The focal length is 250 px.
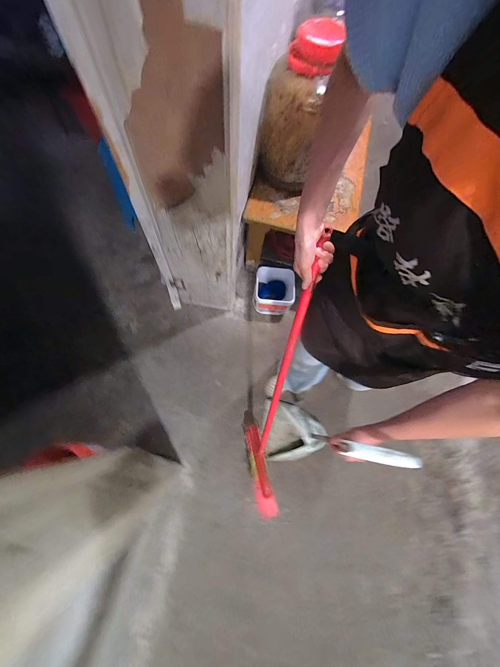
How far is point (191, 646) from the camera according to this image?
2.999 ft

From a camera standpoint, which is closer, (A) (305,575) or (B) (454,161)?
(B) (454,161)

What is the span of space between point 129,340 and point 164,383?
289 mm

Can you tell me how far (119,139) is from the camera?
0.63m

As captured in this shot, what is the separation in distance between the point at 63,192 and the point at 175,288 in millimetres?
1416

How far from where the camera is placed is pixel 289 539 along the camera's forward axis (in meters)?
1.12

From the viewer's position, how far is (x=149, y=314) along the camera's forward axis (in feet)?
4.46

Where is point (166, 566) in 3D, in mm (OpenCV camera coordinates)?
(-332, 928, 1014)

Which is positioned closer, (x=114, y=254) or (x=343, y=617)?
(x=343, y=617)

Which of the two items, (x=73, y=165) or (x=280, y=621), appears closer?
(x=280, y=621)

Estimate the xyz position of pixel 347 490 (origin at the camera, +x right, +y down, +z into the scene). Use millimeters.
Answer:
(450, 722, 1171)

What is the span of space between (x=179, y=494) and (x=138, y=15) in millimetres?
1373

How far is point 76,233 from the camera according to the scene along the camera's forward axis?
5.436ft

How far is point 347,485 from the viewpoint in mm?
1171

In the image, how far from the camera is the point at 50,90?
127.1cm

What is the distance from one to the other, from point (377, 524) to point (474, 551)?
16.13 inches

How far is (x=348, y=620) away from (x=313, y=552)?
256mm

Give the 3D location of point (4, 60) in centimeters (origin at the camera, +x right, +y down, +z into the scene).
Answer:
(-105.9, -117.8, 109.4)

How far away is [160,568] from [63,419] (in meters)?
0.73

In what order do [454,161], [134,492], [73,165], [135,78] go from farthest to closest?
[73,165] → [134,492] → [135,78] → [454,161]

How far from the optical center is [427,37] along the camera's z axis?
15.6 cm

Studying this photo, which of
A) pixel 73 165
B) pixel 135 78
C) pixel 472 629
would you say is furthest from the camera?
pixel 73 165

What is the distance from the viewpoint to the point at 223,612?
982mm
